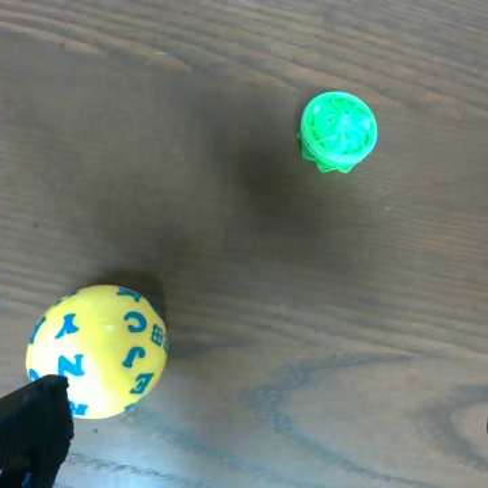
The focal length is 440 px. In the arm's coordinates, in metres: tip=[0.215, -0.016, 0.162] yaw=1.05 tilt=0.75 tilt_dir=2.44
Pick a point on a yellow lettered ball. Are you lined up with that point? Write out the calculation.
Yellow lettered ball: at (98, 349)
Where the gripper would land if it went straight down: (222, 381)
Offset right in the image ≈ -0.060 m
Offset up in the image ≈ 0.015 m
Image right, in the arm's axes = (cos(yaw), sin(yaw)) = (cos(1.05), sin(1.05)) = (0.498, 0.867)
Image up, in the arm's axes = (-sin(yaw), cos(yaw)) = (-0.867, 0.498)
Move = offset right · image right + offset up · image up = -0.060 · (0.498, 0.867) + 0.015 · (-0.867, 0.498) = (-0.043, -0.045) m
New position = tip + move = (0.215, -0.016) + (-0.043, -0.045) = (0.172, -0.061) m
Distance to move = √((-0.043)² + (-0.045)²) = 0.062 m
Lined up (within 0.02 m)? 0.062 ≥ 0.02, so no
